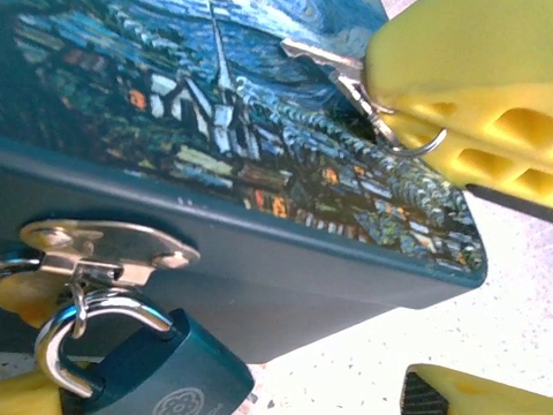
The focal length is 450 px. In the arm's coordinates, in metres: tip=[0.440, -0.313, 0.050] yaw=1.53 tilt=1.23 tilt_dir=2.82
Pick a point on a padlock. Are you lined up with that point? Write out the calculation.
Padlock: at (168, 382)
Spot straight below the gripper: (249, 386)
Gap right in the image ≈ -0.022 m
Gap up in the image ≈ -0.005 m
Image right, in the arm's axes = (cos(yaw), sin(yaw)) = (cos(1.53), sin(1.53)) = (0.041, 0.999)
Image up, in the arm's axes = (-sin(yaw), cos(yaw)) = (-0.999, 0.041)
Move = gap right · image right + gap up · image up = -0.022 · (0.041, 0.999) + (-0.005) · (-0.999, 0.041) = (0.004, -0.022) m
Goal = tip + move = (0.440, -0.313) + (0.004, -0.022) = (0.444, -0.335) m
Length of the move = √(0.004² + (-0.022)²) = 0.022 m
Lined up (within 0.02 m)? 0.022 ≥ 0.02, so no
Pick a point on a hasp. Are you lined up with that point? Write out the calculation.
Hasp: at (111, 246)
Spot straight below the gripper: (249, 386)
Gap right in the image ≈ -0.044 m
Gap up in the image ≈ 0.000 m
Image right, in the arm's axes = (cos(yaw), sin(yaw)) = (cos(1.53), sin(1.53)) = (0.041, 0.999)
Image up, in the arm's axes = (-sin(yaw), cos(yaw)) = (-0.999, 0.041)
Move = gap right · image right + gap up · image up = -0.044 · (0.041, 0.999) + 0.000 · (-0.999, 0.041) = (-0.002, -0.044) m
Goal = tip + move = (0.440, -0.313) + (-0.002, -0.044) = (0.438, -0.357) m
Length of the move = √((-0.002)² + (-0.044)²) = 0.044 m
Lined up (within 0.02 m)? 0.044 ≥ 0.02, so no
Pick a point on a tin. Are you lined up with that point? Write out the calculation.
Tin: at (255, 280)
Spot straight below the gripper: (249, 386)
Gap right in the image ≈ -0.019 m
Gap up in the image ≈ 0.006 m
Image right, in the arm's axes = (cos(yaw), sin(yaw)) = (cos(1.53), sin(1.53)) = (0.041, 0.999)
Image up, in the arm's axes = (-sin(yaw), cos(yaw)) = (-0.999, 0.041)
Move = gap right · image right + gap up · image up = -0.019 · (0.041, 0.999) + 0.006 · (-0.999, 0.041) = (-0.007, -0.019) m
Goal = tip + move = (0.440, -0.313) + (-0.007, -0.019) = (0.433, -0.332) m
Length of the move = √((-0.007)² + (-0.019)²) = 0.02025 m
Lined up (within 0.02 m)? 0.02025 ≥ 0.02, so no
